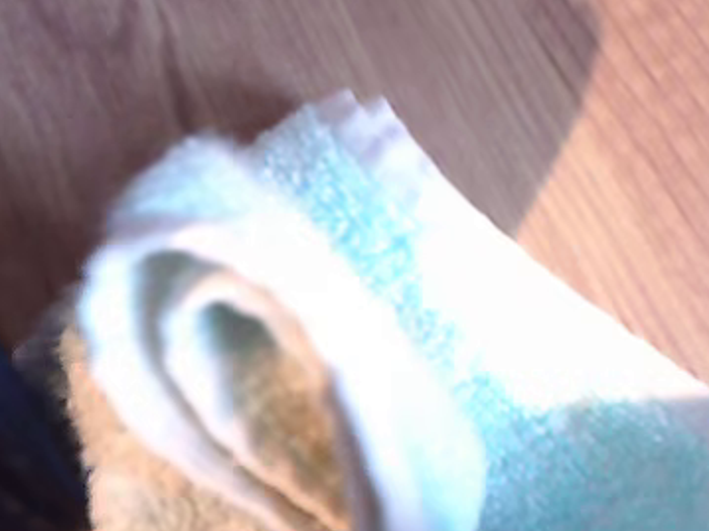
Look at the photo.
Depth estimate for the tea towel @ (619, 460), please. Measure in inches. ~4.8 inches
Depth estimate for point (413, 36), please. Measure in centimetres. ~15.7 centimetres
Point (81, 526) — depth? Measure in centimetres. ~12.3 centimetres
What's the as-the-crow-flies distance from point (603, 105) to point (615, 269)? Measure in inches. ~1.1 inches
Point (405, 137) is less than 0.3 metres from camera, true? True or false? true
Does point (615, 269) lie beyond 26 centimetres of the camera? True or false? false
